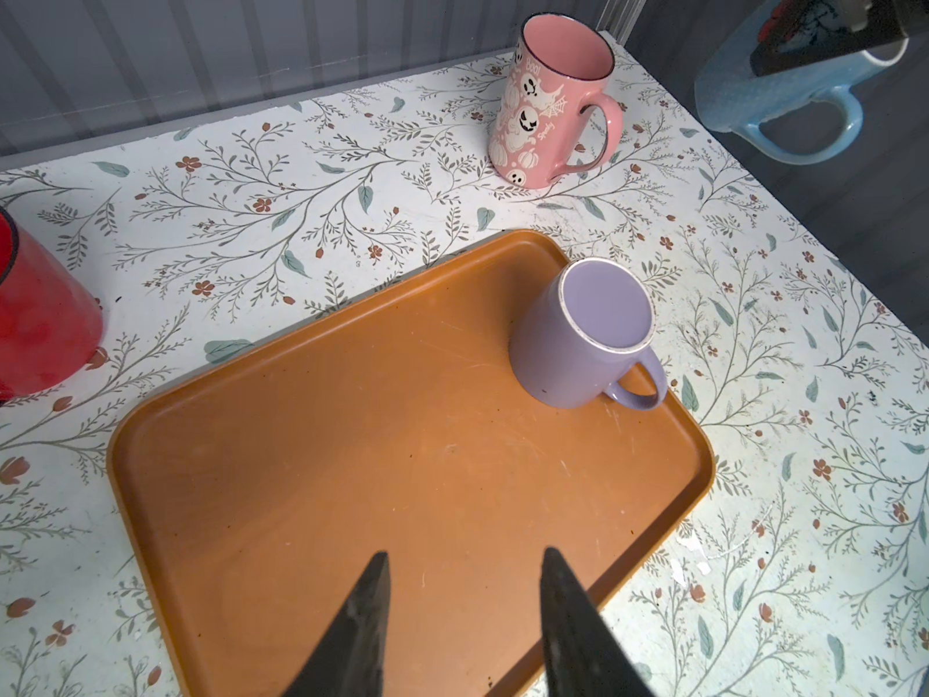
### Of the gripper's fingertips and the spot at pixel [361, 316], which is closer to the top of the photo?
The spot at pixel [361, 316]

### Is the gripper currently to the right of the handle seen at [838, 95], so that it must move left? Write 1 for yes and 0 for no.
0

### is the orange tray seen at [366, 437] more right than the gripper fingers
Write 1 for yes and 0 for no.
0

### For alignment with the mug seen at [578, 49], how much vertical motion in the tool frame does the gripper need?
0.158 metres up

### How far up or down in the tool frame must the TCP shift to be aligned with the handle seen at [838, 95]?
0.112 metres up

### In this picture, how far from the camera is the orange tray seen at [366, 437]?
0.285 metres

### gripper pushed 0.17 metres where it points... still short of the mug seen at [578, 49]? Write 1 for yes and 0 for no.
1

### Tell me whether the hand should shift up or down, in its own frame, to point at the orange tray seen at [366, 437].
Down

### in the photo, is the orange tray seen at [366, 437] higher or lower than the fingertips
Higher

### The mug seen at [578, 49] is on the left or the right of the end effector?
Right

